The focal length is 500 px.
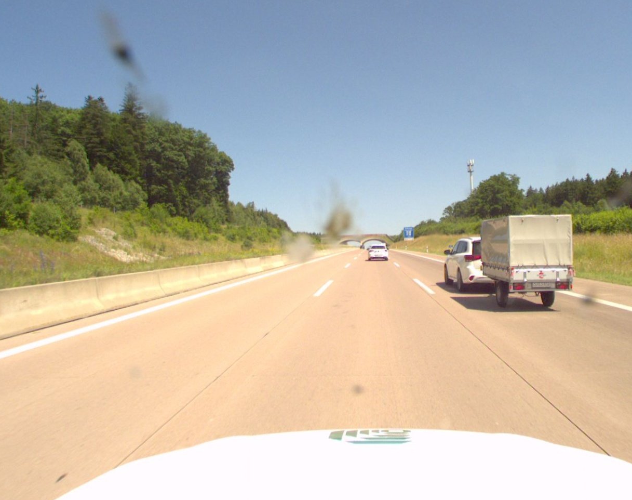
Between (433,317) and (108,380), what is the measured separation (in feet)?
20.1

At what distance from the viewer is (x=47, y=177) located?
8350 cm

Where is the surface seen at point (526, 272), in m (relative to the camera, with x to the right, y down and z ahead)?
(4.03, 0.41, 9.21)

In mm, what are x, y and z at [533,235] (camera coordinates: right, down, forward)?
(4161, -267, 9174)

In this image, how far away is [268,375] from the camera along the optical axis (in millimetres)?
5922

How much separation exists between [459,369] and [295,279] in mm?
15961

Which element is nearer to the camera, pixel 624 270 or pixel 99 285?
pixel 99 285

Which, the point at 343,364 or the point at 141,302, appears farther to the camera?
the point at 141,302

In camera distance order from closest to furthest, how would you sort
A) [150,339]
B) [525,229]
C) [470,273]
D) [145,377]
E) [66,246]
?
[145,377] < [150,339] < [525,229] < [470,273] < [66,246]

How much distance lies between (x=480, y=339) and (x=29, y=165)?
89.9m

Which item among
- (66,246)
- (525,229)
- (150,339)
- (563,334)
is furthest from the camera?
(66,246)

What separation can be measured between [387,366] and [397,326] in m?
2.91

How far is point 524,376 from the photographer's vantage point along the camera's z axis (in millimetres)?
5548

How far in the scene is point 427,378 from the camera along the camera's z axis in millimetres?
5530

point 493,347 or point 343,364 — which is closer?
point 343,364

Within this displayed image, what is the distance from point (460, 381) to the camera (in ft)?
17.5

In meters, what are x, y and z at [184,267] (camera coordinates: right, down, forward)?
(-4.44, 0.58, 17.96)

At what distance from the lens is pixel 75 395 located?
5.50 meters

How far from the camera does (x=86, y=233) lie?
68647 mm

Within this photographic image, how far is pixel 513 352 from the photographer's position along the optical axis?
21.6 feet

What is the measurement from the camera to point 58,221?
5776 cm

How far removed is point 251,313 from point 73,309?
3733mm

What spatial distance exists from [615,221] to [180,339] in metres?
40.5
